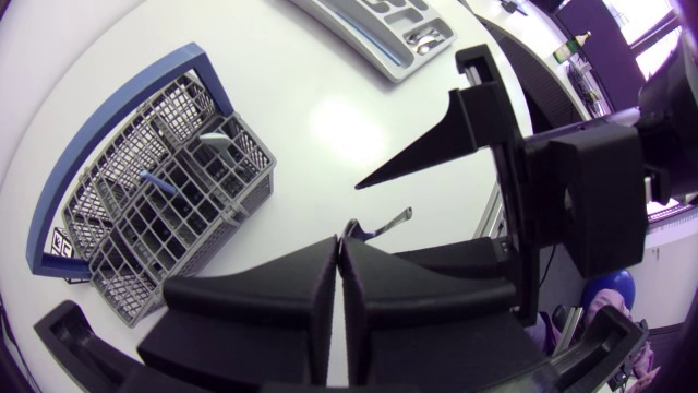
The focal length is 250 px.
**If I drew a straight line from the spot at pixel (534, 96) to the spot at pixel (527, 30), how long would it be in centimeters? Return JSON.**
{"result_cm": 113.2}

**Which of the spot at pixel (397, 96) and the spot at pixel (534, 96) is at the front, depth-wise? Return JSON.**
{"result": "spot at pixel (397, 96)"}

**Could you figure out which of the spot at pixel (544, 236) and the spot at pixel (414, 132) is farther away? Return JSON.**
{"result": "spot at pixel (414, 132)"}

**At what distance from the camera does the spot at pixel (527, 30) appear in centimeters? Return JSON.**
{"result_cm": 75.8}

